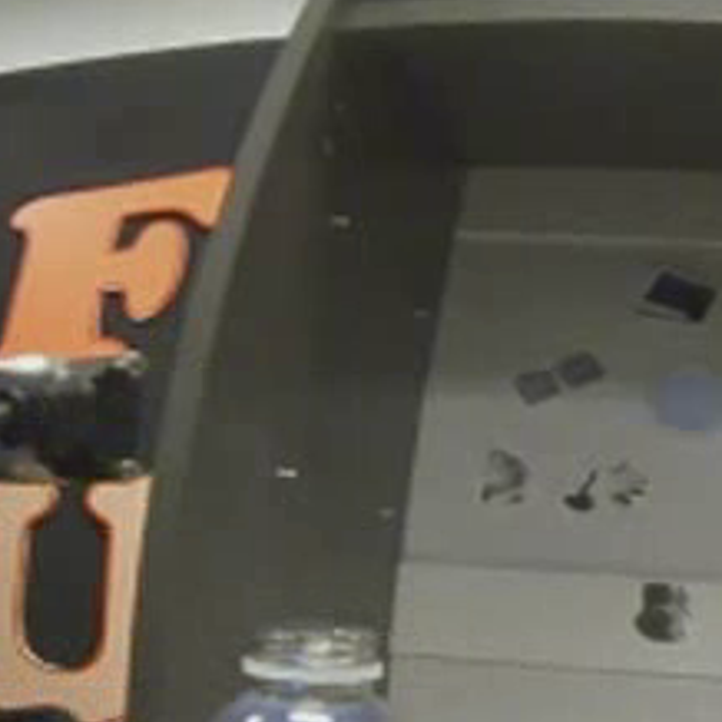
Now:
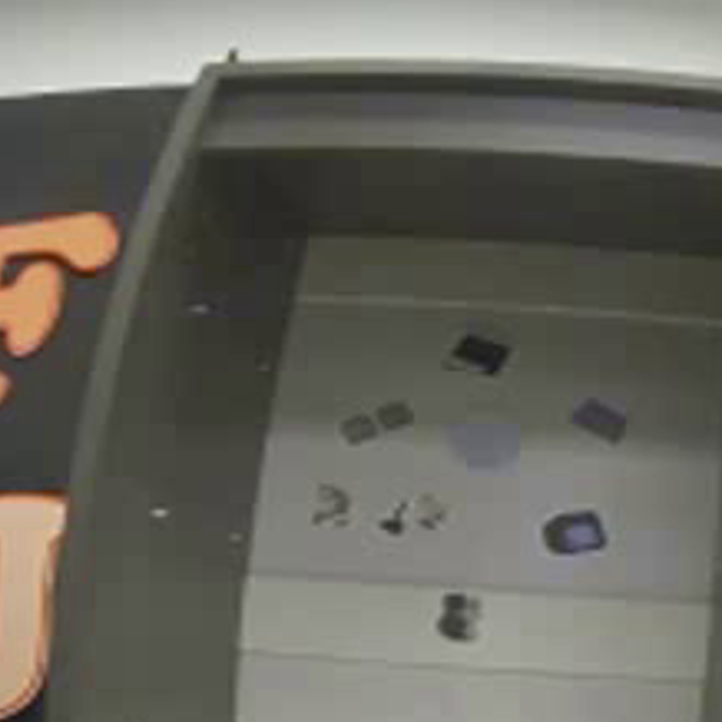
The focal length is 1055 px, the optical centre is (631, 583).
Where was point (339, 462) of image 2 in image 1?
[513, 425]
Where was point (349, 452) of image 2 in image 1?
[525, 413]
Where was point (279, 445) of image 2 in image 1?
[441, 406]
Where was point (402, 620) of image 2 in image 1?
[593, 616]
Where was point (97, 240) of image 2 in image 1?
[222, 190]
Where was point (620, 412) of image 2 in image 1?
out of view
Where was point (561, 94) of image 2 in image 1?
out of view
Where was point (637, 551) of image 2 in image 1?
out of view
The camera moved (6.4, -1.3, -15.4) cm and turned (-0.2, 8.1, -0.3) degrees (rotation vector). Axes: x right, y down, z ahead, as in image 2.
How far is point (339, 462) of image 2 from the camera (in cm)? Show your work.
In image 1: (513, 425)
Lens distortion: too large to triangulate
Depth by eye ≈ 89.4 cm
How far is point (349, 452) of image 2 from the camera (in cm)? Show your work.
In image 1: (525, 413)
Lens distortion: too large to triangulate
Depth by eye ≈ 89.5 cm
